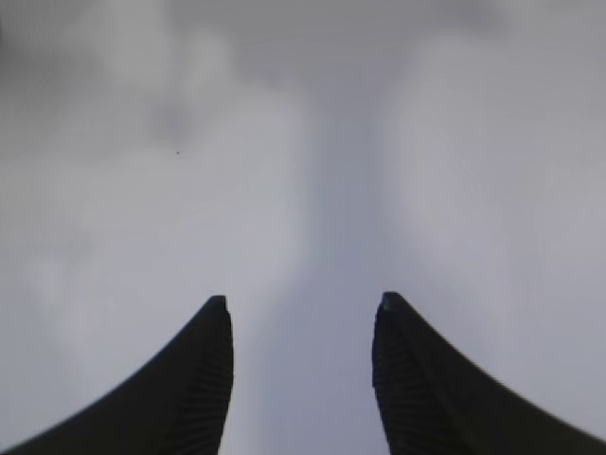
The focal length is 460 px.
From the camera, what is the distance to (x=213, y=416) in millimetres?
98

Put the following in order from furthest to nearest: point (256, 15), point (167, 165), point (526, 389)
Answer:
point (526, 389) → point (167, 165) → point (256, 15)

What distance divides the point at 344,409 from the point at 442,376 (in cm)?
24.4

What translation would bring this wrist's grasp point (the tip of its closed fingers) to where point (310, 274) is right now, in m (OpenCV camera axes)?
(0.004, 0.013, 0.158)

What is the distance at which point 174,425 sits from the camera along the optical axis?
7.0 cm

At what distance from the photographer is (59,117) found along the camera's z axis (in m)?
0.263

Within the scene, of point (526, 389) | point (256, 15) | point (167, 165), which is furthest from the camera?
point (526, 389)

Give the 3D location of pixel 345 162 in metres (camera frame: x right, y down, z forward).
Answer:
(0.023, -0.027, 0.261)

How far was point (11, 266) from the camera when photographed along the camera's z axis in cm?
28.7

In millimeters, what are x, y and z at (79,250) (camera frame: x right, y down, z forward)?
(-136, 24, 282)

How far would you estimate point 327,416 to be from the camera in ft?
0.996

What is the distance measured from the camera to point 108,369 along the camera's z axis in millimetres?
302

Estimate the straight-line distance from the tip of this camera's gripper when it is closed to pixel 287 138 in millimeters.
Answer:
153

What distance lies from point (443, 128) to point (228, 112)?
11.8 centimetres

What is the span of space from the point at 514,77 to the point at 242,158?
0.151 meters

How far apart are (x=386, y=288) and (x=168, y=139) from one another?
15.4 centimetres

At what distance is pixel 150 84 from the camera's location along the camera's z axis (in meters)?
0.256

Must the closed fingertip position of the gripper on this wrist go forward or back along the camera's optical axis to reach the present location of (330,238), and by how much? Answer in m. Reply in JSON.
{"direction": "forward", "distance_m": 0.152}

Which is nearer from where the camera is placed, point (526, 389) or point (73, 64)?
point (73, 64)

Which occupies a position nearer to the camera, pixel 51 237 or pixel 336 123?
pixel 336 123

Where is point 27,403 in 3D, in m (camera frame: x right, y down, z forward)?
(-0.185, 0.129, 0.312)

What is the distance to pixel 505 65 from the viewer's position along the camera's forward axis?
0.800 feet

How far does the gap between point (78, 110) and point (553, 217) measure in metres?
0.273

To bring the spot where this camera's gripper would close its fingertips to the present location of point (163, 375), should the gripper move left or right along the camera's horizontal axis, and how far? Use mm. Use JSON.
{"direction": "left", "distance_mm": 23}

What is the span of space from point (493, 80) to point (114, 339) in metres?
0.271

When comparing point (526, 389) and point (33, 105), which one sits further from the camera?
point (526, 389)

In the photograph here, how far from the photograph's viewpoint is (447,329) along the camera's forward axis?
0.284m
